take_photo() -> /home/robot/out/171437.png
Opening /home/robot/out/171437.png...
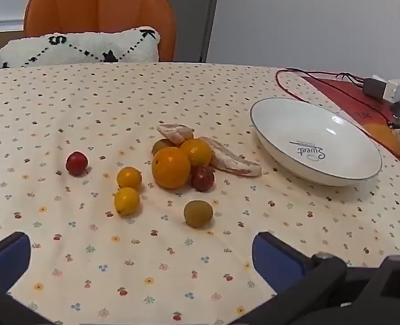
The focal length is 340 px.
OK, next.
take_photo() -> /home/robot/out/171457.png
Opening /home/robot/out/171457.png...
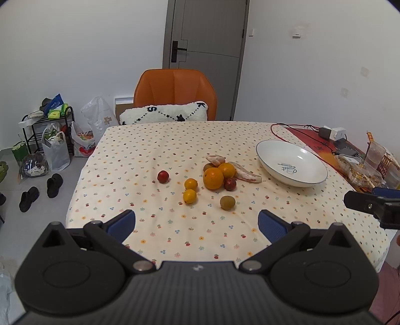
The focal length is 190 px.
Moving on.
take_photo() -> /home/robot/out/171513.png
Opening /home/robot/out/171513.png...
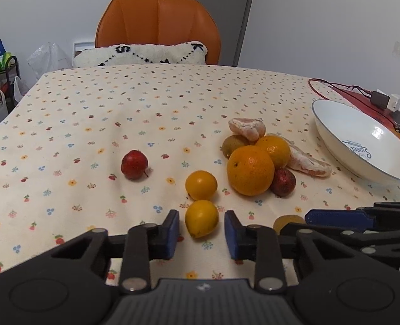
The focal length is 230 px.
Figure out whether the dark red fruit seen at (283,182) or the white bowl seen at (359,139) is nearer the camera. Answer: the dark red fruit
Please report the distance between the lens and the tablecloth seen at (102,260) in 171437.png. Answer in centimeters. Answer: around 26.2 cm
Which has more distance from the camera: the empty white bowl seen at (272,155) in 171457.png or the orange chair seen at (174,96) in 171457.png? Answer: the orange chair
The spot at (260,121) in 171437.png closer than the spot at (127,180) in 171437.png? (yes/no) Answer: no
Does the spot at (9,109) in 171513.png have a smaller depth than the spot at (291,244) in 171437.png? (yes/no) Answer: no
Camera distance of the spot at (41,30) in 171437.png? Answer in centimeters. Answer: around 80.8 cm
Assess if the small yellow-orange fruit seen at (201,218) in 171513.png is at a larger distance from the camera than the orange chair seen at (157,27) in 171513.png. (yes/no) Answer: no
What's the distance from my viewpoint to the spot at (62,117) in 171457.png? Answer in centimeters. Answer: around 145.0 cm
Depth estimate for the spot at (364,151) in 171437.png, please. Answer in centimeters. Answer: around 46.9 cm
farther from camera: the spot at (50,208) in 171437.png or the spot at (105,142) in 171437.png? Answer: the spot at (105,142) in 171437.png
